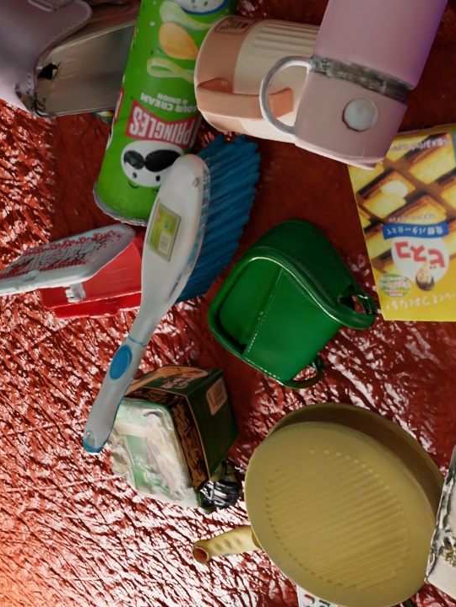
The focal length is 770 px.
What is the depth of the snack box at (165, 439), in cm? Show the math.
Opposite edges: (176, 365), (177, 505)
Physical size across the view ≈ 14.2 cm
Size in pixels = √((177 − 176)² + (505 − 365)²) = 140 px
Distance from the camera = focal length × physical size / size in pixels = 770 × 14.2 / 140 = 78.1 cm
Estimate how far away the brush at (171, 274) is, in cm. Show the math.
Opposite edges: (218, 136), (99, 451)
Physical size across the view ≈ 29.1 cm
Size in pixels = √((218 − 99)² + (451 − 136)²) = 337 px
Distance from the camera = focal length × physical size / size in pixels = 770 × 29.1 / 337 = 66.5 cm
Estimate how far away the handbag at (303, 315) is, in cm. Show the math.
Opposite edges: (333, 245), (230, 352)
Physical size across the view ≈ 12.5 cm
Size in pixels = √((333 − 230)² + (352 − 245)²) = 149 px
Distance from the camera = focal length × physical size / size in pixels = 770 × 12.5 / 149 = 64.6 cm
